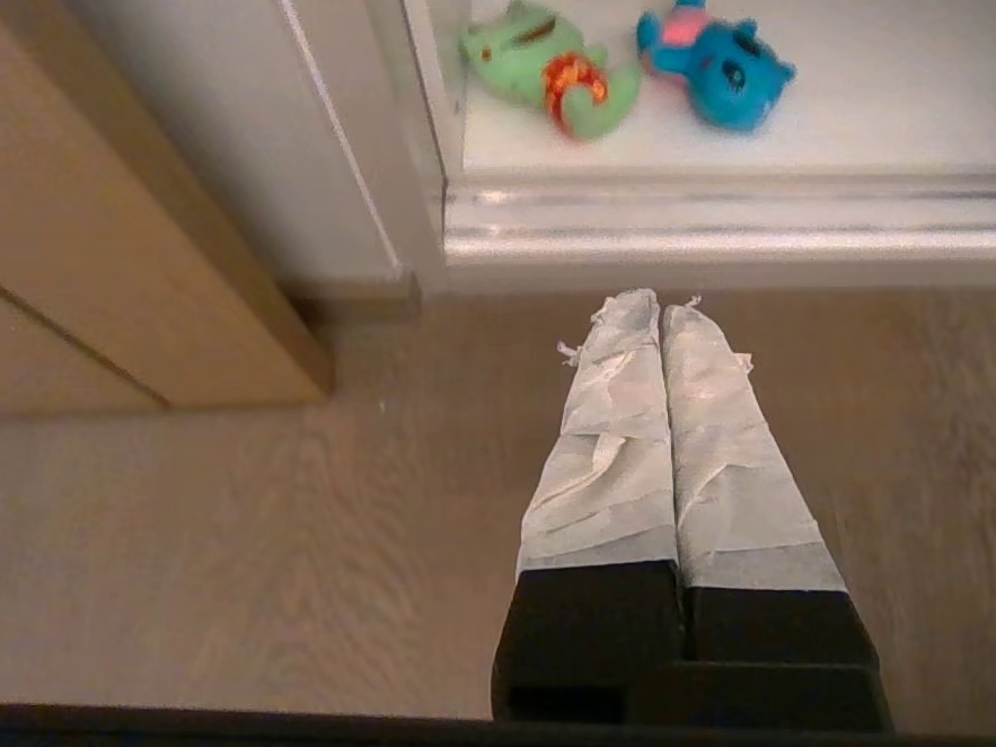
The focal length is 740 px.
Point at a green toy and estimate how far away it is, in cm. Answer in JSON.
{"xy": [534, 60], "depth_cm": 75.7}
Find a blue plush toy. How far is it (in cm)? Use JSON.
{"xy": [699, 49], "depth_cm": 76.0}
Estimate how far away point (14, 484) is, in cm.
71.3
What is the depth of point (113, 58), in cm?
47.9
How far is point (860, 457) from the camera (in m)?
0.755
